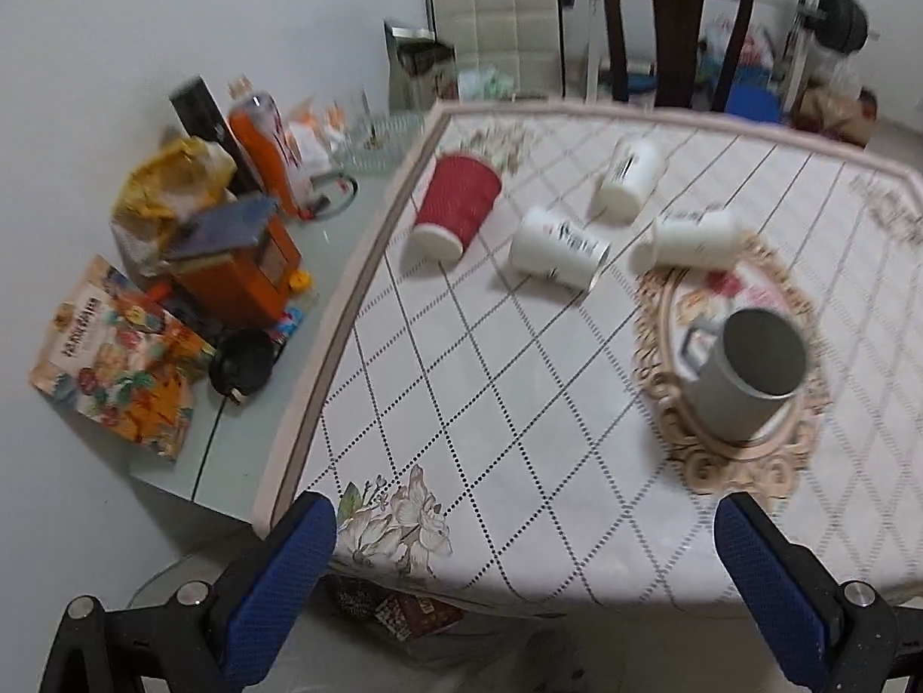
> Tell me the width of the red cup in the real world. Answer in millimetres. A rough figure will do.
72 mm.
